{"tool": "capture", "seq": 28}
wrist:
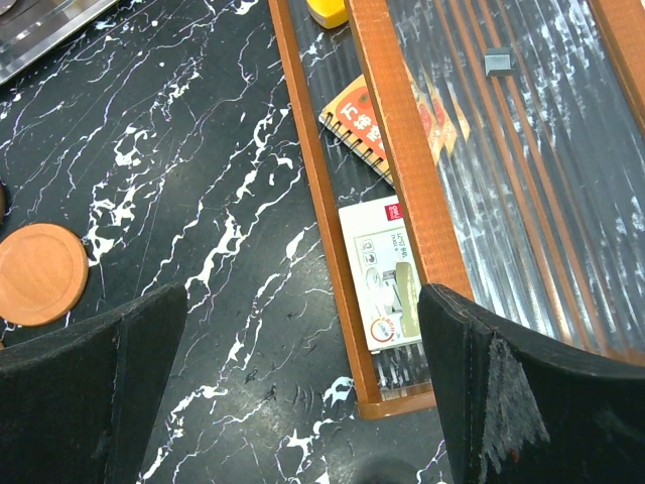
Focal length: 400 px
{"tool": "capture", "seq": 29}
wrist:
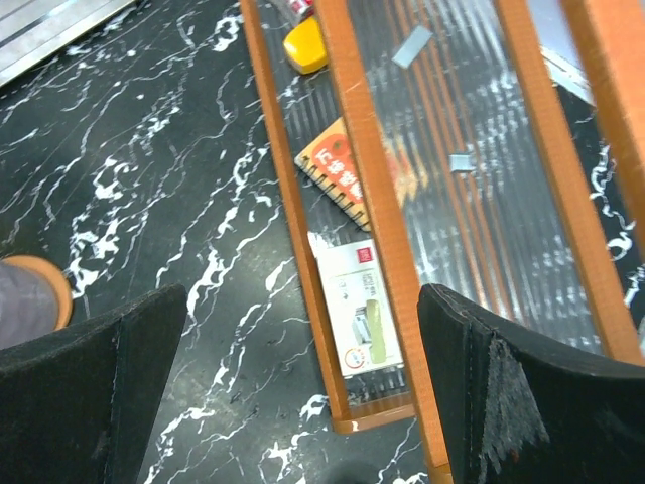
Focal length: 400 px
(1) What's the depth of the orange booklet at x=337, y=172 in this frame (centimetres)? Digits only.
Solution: 38.6
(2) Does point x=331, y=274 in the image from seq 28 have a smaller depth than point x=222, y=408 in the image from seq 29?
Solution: Yes.
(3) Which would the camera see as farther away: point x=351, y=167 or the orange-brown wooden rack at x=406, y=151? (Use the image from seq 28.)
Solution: point x=351, y=167
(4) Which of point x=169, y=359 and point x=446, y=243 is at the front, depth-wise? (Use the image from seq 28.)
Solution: point x=169, y=359
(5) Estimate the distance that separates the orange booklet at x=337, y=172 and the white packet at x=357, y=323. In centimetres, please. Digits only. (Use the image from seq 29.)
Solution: 14.6
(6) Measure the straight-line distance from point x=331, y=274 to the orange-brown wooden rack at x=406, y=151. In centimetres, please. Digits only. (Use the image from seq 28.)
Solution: 14.5
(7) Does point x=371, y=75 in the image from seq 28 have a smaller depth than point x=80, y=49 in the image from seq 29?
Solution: Yes.
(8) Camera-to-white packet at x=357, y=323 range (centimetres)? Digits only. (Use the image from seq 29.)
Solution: 34.2
